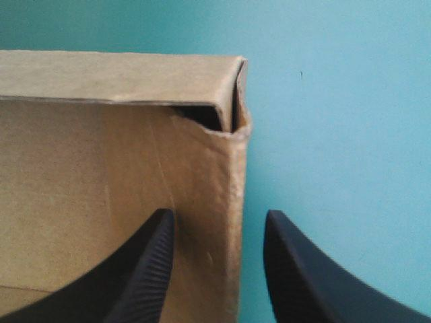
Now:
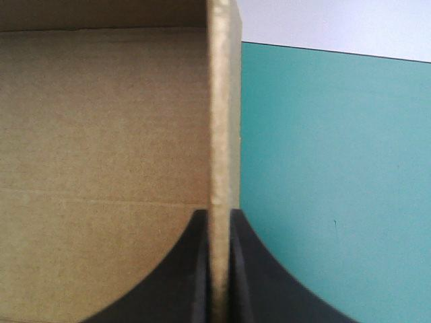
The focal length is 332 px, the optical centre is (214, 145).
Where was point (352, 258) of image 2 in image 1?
[315, 121]
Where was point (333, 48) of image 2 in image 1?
out of view
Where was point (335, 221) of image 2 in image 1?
[294, 79]
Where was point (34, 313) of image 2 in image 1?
out of view
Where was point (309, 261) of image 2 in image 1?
[263, 130]
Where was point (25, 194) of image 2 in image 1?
out of view
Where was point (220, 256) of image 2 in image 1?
moved
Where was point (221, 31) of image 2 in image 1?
moved
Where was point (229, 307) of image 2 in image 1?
on the gripper
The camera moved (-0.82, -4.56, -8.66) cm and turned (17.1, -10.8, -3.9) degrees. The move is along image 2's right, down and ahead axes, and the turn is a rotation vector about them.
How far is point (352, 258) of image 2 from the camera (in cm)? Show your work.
Match in image 1: (315, 121)
Lens distortion: small
Without the rotation = (315, 121) rotated by (-17.1, 10.8, 3.9) degrees = (391, 234)
Parallax in x = 391 - 352 = 39 px
Pixels from centre = 391 - 214 = 177 px
Depth = (focal length · move right - pixels from centre · move ahead) / parallax = (332 · (-0.82) - 177 · (-8.66)) / 39 = (-272.24 - (-1532.82)) / 39 = 1260.58 / 39 = 32.3 cm
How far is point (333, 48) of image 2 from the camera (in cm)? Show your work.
Match in image 1: out of view, so can't triangulate
Estimated depth ≈ 41.1 cm
